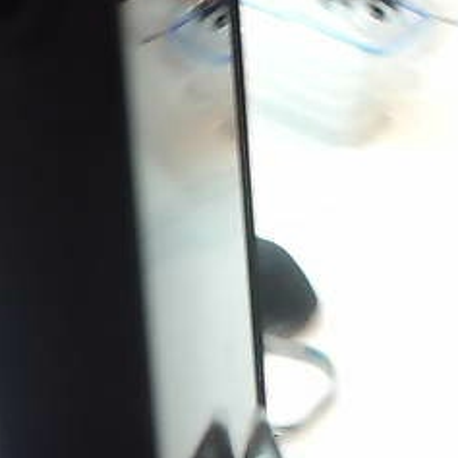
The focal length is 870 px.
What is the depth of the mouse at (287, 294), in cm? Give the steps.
Physical span ≈ 6.5 cm
Edge pixels: (285, 250), (289, 335)
Span in the image = √((289 - 285)² + (335 - 250)²) = 85 px
Distance = focal length × physical span / span in the image = 870 × 6.5 / 85 = 66.5 cm
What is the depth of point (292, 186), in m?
0.793
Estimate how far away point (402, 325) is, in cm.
66.2
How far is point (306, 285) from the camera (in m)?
0.656
